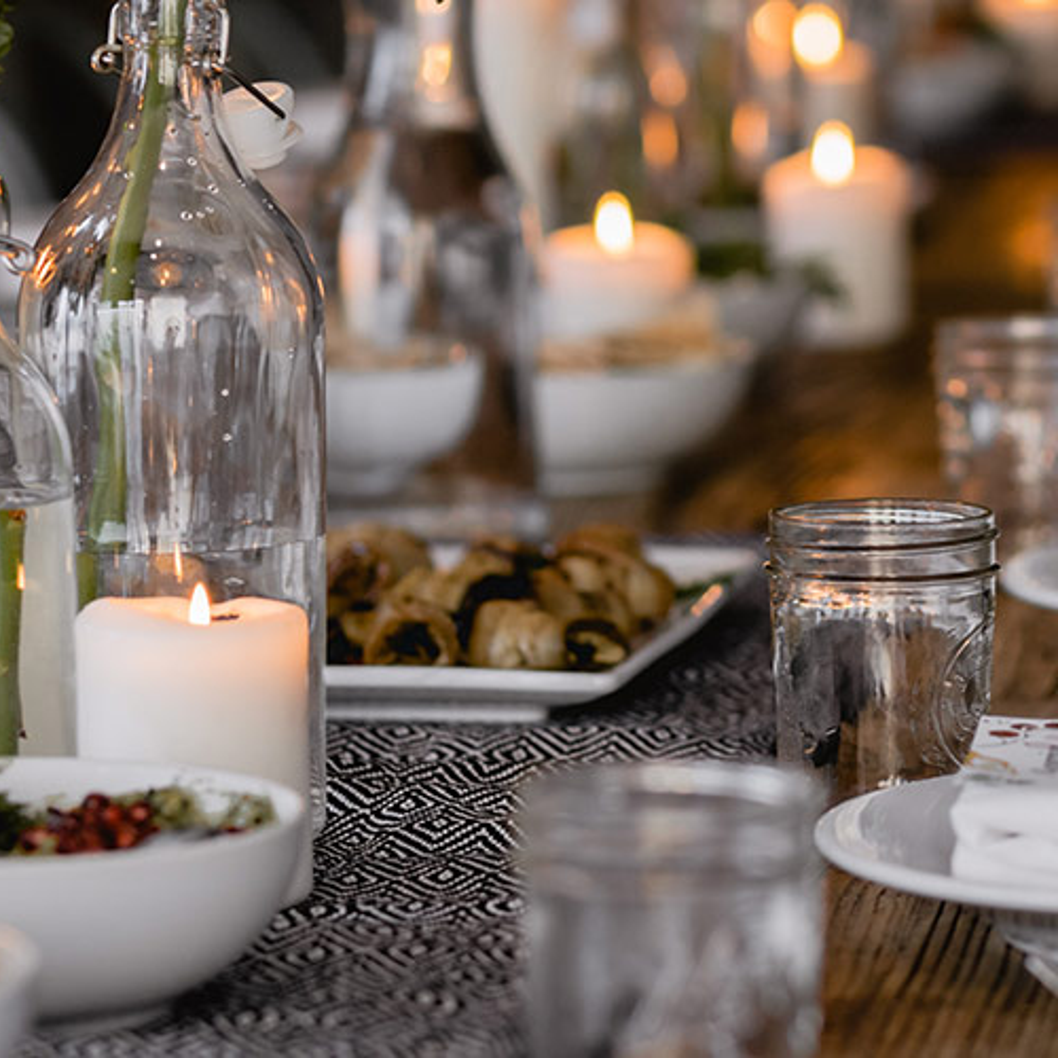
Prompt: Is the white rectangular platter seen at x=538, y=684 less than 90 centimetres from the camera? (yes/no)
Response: no

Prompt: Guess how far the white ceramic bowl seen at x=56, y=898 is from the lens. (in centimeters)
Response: about 100.3 centimetres

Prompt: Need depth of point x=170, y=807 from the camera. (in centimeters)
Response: about 108.2 centimetres

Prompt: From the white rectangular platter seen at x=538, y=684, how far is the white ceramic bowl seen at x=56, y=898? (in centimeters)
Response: about 44.5 centimetres

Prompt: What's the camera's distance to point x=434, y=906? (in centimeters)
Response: about 114.4 centimetres

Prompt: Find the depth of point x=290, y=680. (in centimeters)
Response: about 115.6 centimetres

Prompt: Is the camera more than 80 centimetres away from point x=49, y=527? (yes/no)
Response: yes

